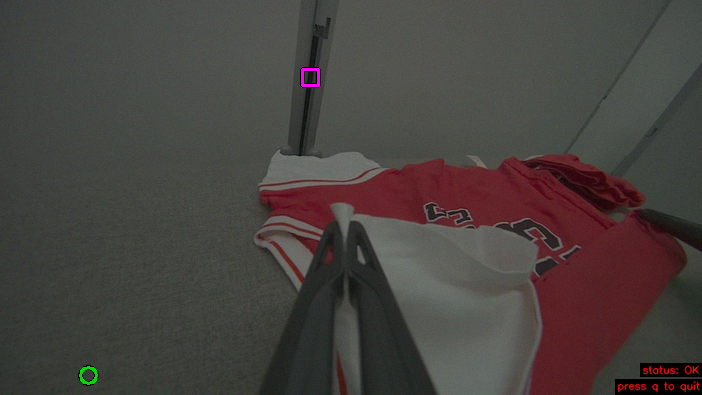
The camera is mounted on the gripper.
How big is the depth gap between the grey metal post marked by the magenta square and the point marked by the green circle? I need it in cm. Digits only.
43.7
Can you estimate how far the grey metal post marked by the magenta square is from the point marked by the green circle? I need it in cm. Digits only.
55.7
